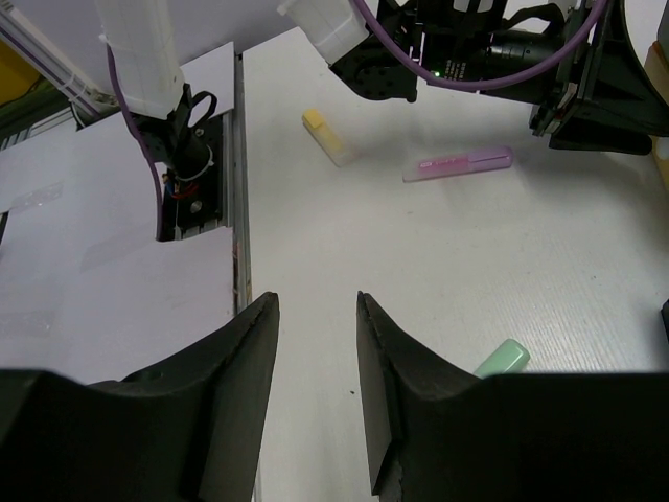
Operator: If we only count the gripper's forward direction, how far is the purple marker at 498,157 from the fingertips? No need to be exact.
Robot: Around 0.28m forward.
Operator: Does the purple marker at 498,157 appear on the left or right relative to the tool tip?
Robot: Right, as far as I can tell.
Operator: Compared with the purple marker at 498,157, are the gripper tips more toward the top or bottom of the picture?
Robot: The gripper tips are closer to the bottom edge than the purple marker at 498,157.
